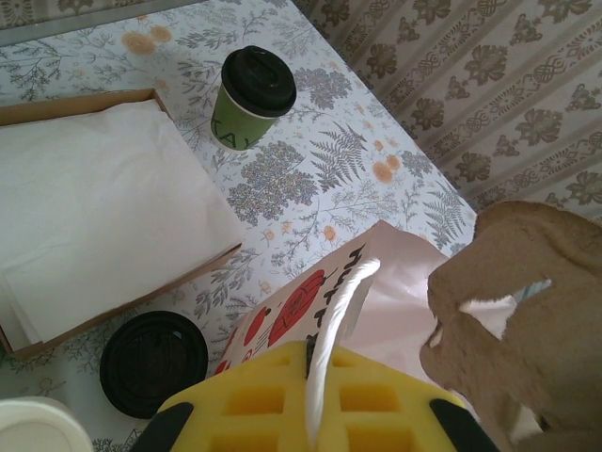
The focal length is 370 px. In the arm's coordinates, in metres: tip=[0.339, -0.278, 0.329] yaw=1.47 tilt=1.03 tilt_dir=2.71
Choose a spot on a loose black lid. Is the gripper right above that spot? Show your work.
Loose black lid: at (153, 363)
Spot straight below the gripper: (153, 407)
Gap right in the picture: about -0.009 m
Gap up in the picture: about 0.035 m
Picture right, in the arm's axes = (cos(yaw), sin(yaw)) = (cos(1.47), sin(1.47)) = (0.101, 0.995)
Picture up, in the arm's axes = (-sin(yaw), cos(yaw)) = (-0.995, 0.101)
Move = gap right * picture right + gap up * picture up = -0.009 * (0.101, 0.995) + 0.035 * (-0.995, 0.101) = (-0.036, -0.005) m
Target = tip + move = (0.339, -0.278) + (-0.036, -0.005) = (0.303, -0.283) m
Distance to move = sqrt((-0.036)^2 + (-0.005)^2) = 0.036 m
Lined up (within 0.02 m)? 0.036 >= 0.02, so no
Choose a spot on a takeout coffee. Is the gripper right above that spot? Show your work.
Takeout coffee: at (252, 94)
Spot straight below the gripper: (153, 407)
Gap right in the picture: about 0.033 m
Gap up in the picture: about 0.295 m
Picture right, in the arm's axes = (cos(yaw), sin(yaw)) = (cos(1.47), sin(1.47)) = (0.101, 0.995)
Picture up, in the arm's axes = (-sin(yaw), cos(yaw)) = (-0.995, 0.101)
Move = gap right * picture right + gap up * picture up = 0.033 * (0.101, 0.995) + 0.295 * (-0.995, 0.101) = (-0.290, 0.063) m
Target = tip + move = (0.339, -0.278) + (-0.290, 0.063) = (0.049, -0.215) m
Distance to move = sqrt((-0.290)^2 + 0.063^2) = 0.297 m
Lined up (within 0.02 m)? 0.297 >= 0.02, so no
